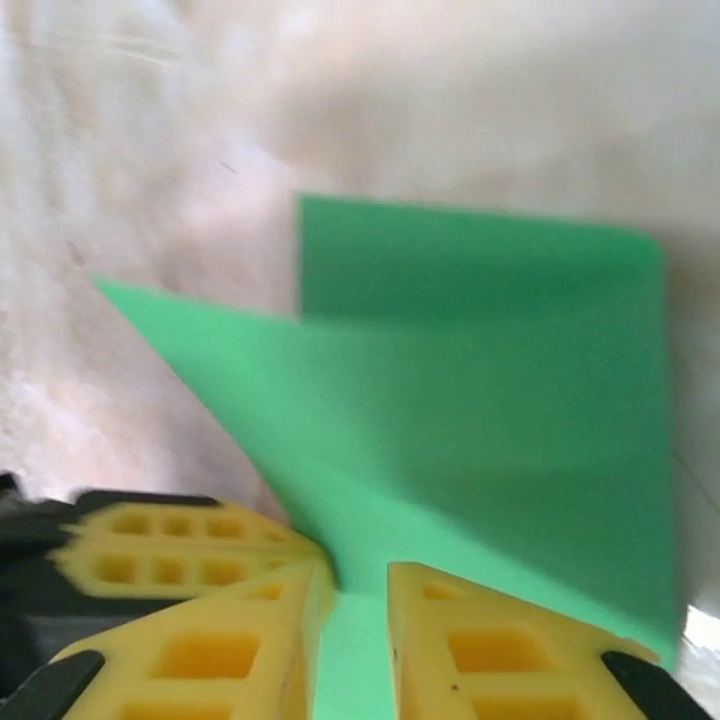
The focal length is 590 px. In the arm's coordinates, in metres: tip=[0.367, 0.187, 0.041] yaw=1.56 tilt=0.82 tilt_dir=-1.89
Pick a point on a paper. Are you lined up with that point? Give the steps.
Paper: at (501, 390)
Going straight down, the gripper lands at: (477, 517)
Offset right in the image ≈ 0.004 m
Offset up in the image ≈ 0.027 m
Image right, in the arm's axes = (cos(yaw), sin(yaw)) = (cos(1.56), sin(1.56)) = (0.011, 1.000)
Image up, in the arm's axes = (-sin(yaw), cos(yaw)) = (-1.000, 0.011)
Move = offset right * image right + offset up * image up = 0.004 * (0.011, 1.000) + 0.027 * (-1.000, 0.011) = (-0.027, 0.004) m
Target = tip + move = (0.367, 0.187) + (-0.027, 0.004) = (0.340, 0.191) m
Distance to move = sqrt((-0.027)^2 + 0.004^2) = 0.027 m
Lined up (within 0.02 m)? 0.027 >= 0.02, so no
